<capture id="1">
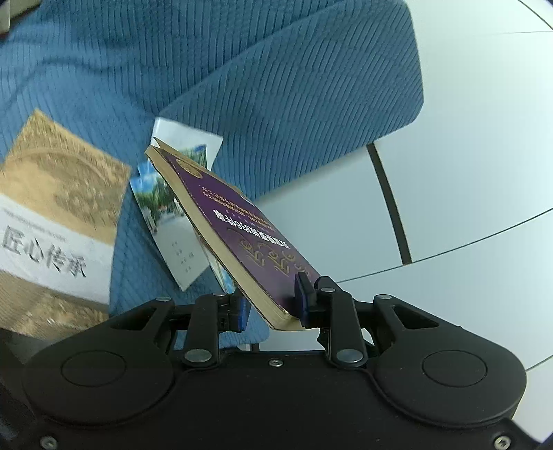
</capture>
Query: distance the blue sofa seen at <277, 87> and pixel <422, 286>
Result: ~0.538 meters.
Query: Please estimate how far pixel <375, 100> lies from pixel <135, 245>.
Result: ~0.530 meters.
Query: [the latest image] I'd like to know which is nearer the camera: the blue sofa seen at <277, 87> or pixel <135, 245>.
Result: Pixel <135, 245>.
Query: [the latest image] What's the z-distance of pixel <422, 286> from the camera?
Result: ~0.535 meters.
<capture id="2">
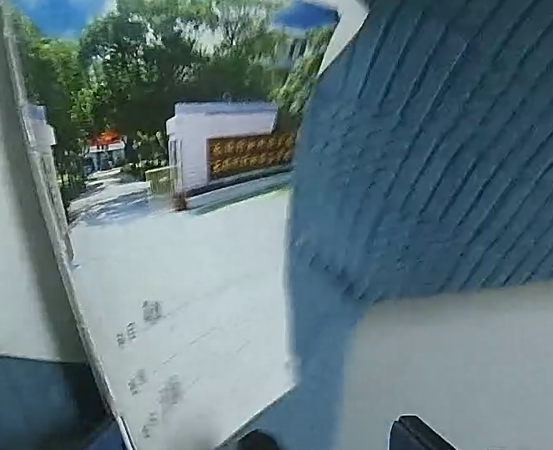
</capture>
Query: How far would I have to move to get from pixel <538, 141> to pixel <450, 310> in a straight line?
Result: ~0.248 meters.
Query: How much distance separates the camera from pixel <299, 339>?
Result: ~0.335 meters.
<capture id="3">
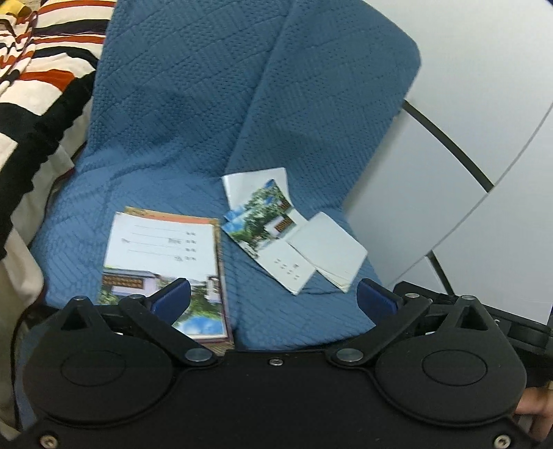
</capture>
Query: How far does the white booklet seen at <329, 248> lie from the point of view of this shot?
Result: ~0.617 meters.
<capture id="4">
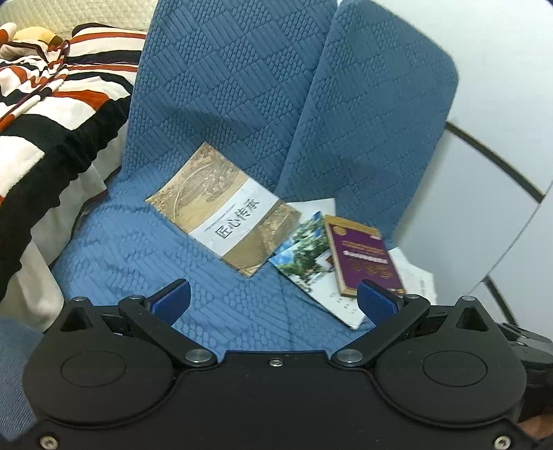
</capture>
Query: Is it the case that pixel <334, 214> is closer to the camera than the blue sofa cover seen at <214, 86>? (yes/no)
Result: No.
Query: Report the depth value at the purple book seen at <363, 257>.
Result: ~0.564 meters.
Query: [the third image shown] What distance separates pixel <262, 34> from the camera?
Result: ~0.412 meters.
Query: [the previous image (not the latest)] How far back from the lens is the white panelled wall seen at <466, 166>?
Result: ~0.498 meters.
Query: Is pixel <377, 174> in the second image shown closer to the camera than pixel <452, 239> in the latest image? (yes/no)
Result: Yes.
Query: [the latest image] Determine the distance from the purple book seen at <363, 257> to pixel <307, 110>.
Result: ~0.340 meters.
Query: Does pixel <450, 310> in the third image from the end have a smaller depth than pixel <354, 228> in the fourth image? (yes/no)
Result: Yes.
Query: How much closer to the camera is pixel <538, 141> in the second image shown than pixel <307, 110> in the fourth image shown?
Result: 0.168 meters.
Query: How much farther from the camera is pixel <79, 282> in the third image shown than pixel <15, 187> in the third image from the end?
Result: 0.152 meters.
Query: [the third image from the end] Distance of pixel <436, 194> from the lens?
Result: ~0.362 meters.
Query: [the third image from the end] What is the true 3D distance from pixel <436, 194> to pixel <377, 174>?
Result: ~0.038 meters.
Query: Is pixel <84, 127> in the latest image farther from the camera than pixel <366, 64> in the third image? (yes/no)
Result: No.
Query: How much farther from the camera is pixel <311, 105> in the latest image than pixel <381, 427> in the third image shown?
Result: 0.436 meters.
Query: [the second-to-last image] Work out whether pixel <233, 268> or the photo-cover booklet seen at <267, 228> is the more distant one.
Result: The photo-cover booklet seen at <267, 228>.
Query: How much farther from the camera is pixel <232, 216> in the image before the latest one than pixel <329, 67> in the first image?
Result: 0.158 meters.
